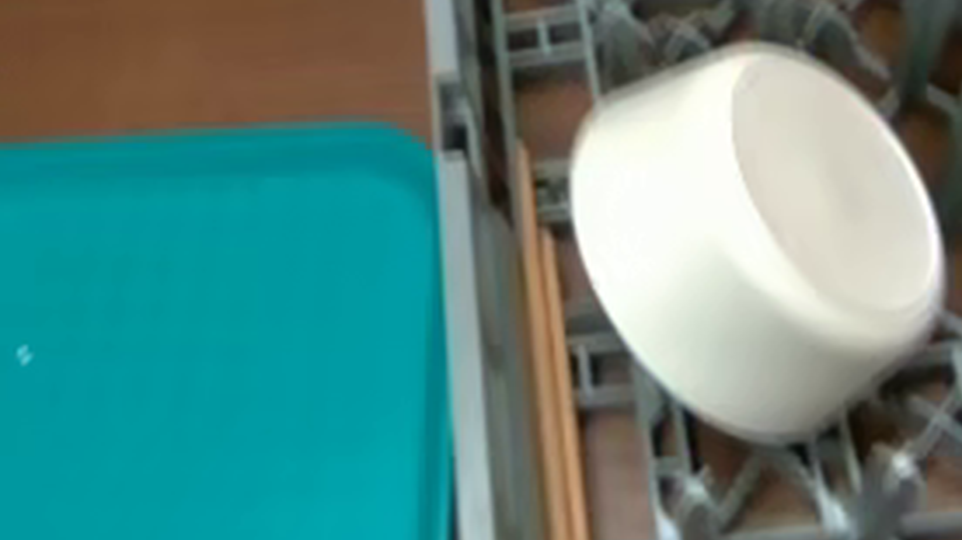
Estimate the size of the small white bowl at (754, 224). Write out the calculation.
Physical size ≈ 10.2 cm
Edge pixels: (677, 72), (842, 402)
Apparent size = √((842 − 677)² + (402 − 72)²) = 369 px
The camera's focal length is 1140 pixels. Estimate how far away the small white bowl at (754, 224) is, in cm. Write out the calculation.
Depth = focal length × physical size / apparent size = 1140 × 10.2 / 369 = 31.5 cm
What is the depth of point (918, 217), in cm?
33.3
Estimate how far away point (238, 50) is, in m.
0.517
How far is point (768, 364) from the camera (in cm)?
30.0
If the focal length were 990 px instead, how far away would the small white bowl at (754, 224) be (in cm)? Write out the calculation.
Depth = focal length × physical size / apparent size = 990 × 10.2 / 369 = 27.4 cm
